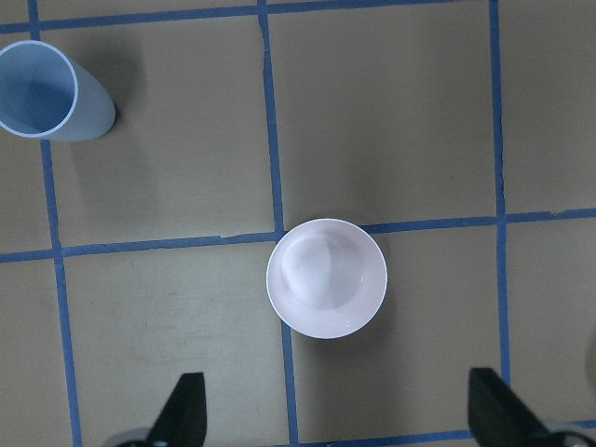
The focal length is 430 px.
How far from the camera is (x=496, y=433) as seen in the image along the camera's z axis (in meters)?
0.124

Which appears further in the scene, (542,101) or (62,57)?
(542,101)

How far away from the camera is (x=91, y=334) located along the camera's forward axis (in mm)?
472

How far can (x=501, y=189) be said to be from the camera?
466mm

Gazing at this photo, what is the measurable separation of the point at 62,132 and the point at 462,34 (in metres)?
0.404

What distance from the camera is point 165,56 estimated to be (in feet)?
1.490

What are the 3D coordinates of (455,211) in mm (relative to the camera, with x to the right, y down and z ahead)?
(168, -15, 467)

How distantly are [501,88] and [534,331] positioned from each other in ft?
0.873

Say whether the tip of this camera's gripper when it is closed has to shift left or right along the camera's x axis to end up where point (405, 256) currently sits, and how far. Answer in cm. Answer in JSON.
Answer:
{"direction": "right", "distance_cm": 10.2}

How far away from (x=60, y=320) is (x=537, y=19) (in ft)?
1.988

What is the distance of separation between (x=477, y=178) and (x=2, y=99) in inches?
18.23

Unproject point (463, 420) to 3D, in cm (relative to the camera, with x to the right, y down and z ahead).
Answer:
(18.2, 21.8, 48.2)

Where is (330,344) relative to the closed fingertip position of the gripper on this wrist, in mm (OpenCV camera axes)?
(20, 73, 315)

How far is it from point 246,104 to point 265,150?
0.171 feet

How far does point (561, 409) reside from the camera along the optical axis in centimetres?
48.2

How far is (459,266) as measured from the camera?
0.471 metres

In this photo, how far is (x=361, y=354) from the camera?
476mm

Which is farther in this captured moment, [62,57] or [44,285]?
[44,285]

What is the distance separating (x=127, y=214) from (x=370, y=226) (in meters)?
0.262

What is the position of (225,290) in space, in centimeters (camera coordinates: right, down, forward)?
(-8.1, 7.1, 47.0)

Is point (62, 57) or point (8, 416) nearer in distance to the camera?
point (62, 57)

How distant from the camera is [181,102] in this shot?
1.501 ft

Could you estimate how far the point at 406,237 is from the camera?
0.468 m

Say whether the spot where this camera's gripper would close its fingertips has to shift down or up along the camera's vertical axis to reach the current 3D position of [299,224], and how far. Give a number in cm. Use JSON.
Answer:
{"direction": "up", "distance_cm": 5.8}

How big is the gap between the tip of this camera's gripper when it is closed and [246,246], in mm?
317
